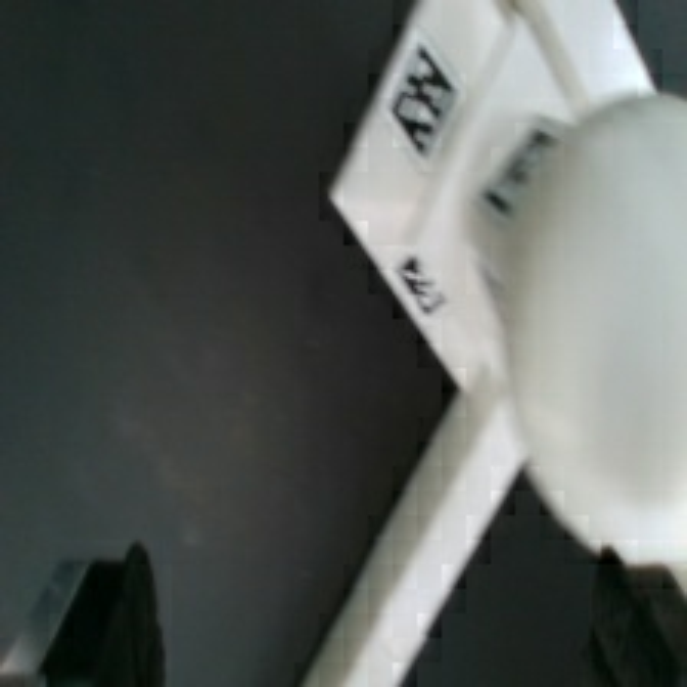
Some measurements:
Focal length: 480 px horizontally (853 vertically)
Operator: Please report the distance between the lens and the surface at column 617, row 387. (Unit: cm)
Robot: ~9.7 cm
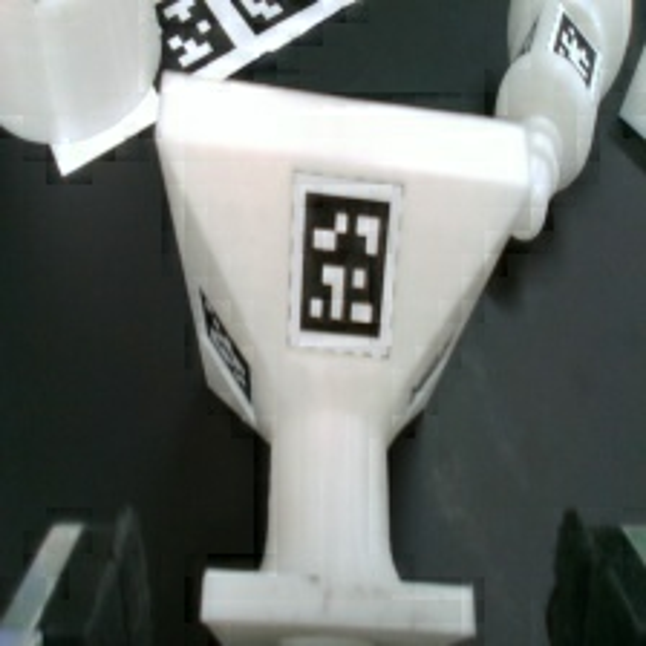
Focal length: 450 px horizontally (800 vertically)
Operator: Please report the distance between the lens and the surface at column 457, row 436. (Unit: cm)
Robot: ~17.4 cm
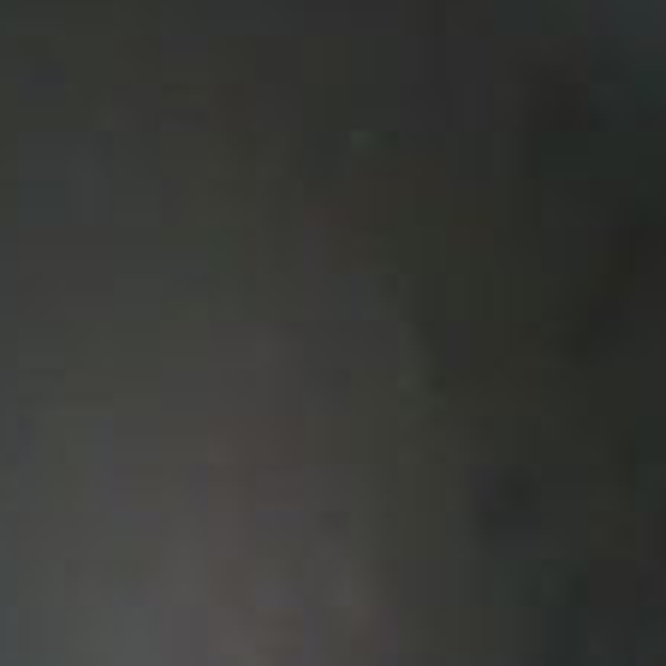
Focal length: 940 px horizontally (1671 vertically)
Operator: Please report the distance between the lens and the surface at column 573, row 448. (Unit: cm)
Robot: ~23.8 cm
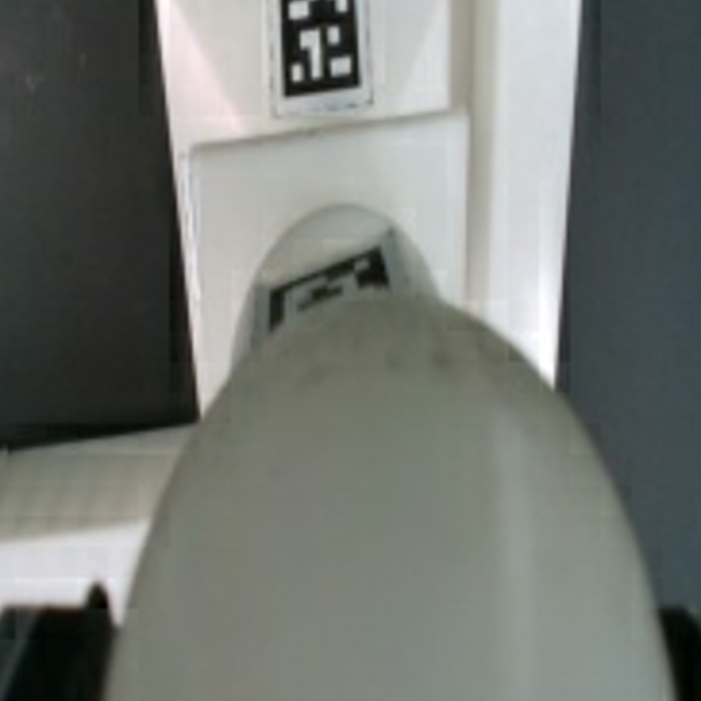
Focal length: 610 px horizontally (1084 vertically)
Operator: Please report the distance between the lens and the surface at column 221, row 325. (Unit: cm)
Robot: ~12.7 cm
